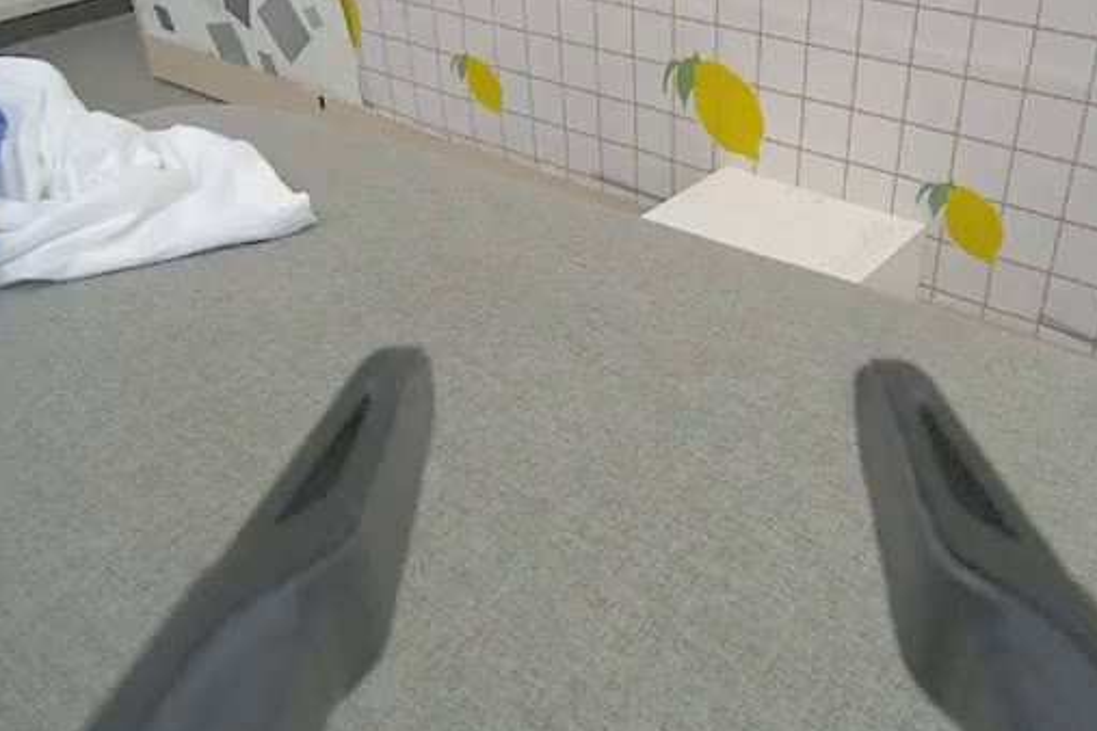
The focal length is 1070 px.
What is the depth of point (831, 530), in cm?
30.9
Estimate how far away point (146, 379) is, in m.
0.38
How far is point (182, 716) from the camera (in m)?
0.07
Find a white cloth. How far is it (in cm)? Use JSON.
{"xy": [117, 195], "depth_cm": 48.0}
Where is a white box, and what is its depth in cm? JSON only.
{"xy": [782, 221], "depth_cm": 98.0}
